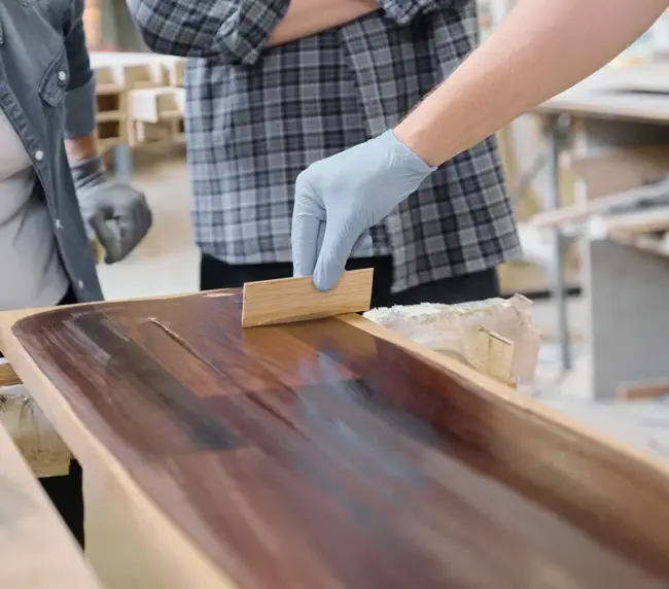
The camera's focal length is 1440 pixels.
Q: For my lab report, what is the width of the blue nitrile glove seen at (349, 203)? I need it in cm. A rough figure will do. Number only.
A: 9
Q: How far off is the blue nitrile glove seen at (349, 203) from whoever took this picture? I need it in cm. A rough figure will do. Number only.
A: 149
